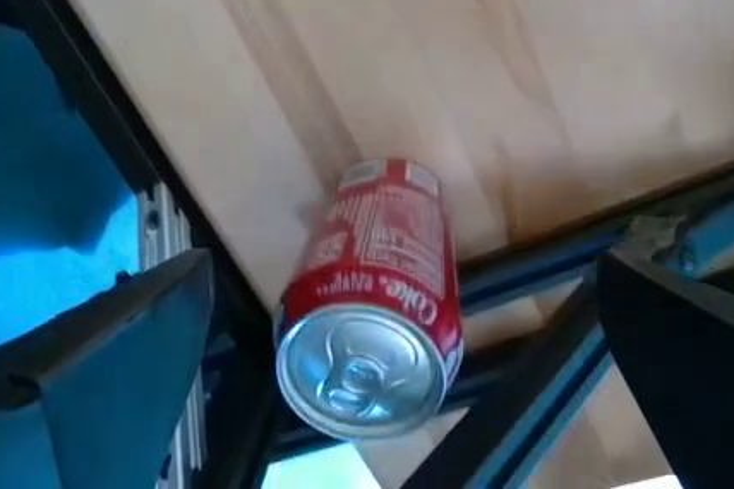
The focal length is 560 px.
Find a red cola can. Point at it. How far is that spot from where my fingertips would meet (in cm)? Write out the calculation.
Where the fingertips would meet: at (417, 276), depth ≈ 10.9 cm
Red cola can: at (369, 325), depth ≈ 18.2 cm
Ahead = object depth − fingertip depth = 18.2 − 10.9 = 7.3 cm
Right of the fingertips ≈ -0.9 cm
Down from the fingertips ≈ 2.8 cm
Total distance = √(ahead² + right² + down²) = √(7.3² + (-0.9)² + 2.8²) = 7.9 cm
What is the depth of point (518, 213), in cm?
27.4
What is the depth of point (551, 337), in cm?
20.1
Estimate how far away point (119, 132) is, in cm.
28.0
